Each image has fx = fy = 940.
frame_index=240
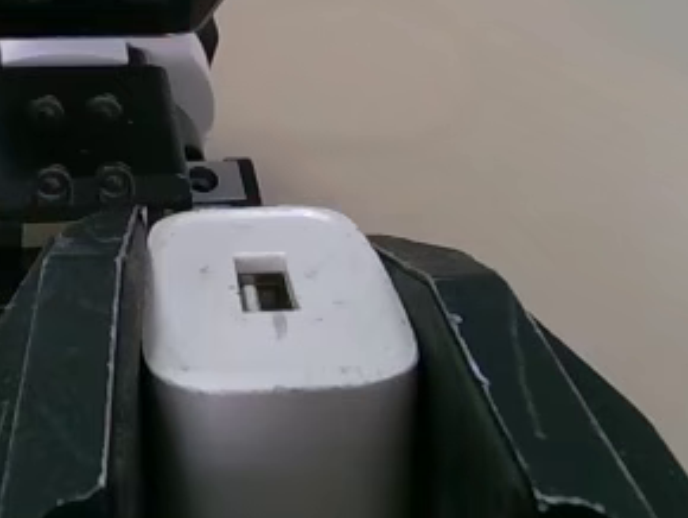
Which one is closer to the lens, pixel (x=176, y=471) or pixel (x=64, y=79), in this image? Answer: The nearer one is pixel (x=176, y=471).
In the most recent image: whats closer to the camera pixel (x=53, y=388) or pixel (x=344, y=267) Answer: Pixel (x=53, y=388), I think.
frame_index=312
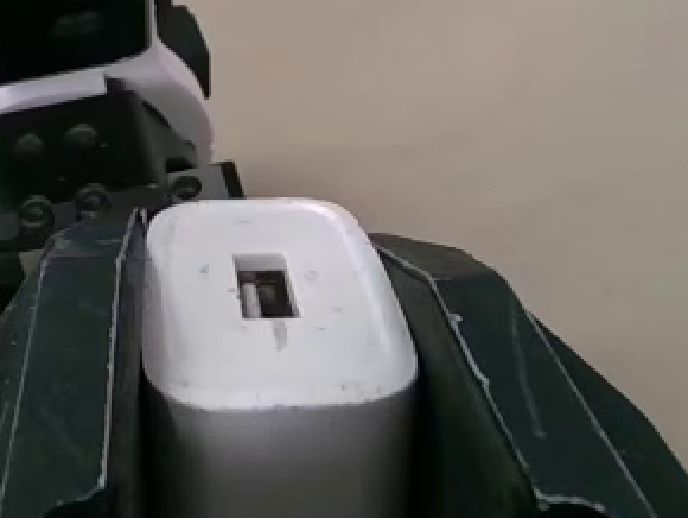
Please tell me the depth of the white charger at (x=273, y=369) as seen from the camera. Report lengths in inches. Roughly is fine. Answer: Roughly 3 inches.
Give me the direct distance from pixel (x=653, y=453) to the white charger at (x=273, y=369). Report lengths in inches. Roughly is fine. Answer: That's roughly 1 inch.
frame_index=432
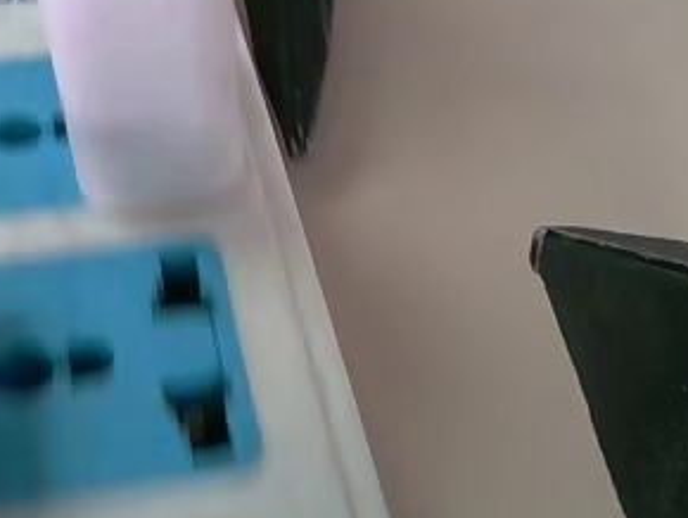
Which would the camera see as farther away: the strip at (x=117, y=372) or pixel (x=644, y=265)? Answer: It would be the strip at (x=117, y=372).
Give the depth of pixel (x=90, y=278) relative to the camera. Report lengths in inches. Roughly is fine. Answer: Around 5 inches.
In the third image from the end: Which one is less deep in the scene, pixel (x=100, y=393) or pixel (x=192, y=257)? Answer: That would be pixel (x=100, y=393).
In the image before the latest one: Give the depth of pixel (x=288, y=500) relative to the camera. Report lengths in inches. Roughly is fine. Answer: The camera is 3 inches from pixel (x=288, y=500).
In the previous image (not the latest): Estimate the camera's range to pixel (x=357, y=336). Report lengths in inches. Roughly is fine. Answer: Pixel (x=357, y=336) sits about 3 inches away.
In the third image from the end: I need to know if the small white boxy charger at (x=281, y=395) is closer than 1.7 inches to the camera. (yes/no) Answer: no
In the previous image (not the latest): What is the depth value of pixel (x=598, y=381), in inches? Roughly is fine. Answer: Depth: 3 inches.
